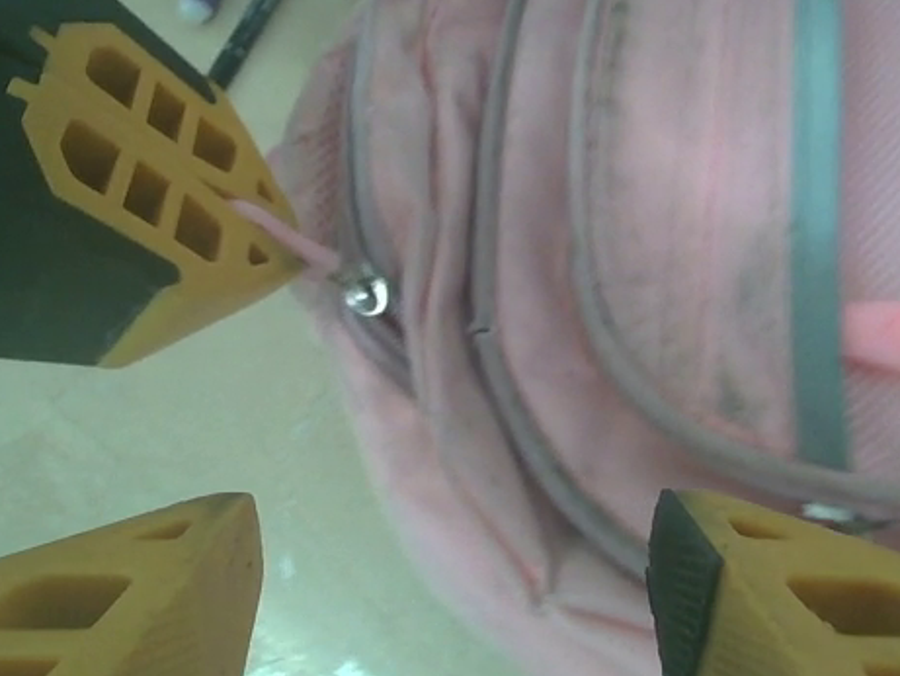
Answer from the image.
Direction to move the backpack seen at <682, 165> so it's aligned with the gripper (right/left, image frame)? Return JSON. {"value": "left"}
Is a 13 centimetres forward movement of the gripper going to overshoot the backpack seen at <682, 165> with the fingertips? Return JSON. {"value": true}
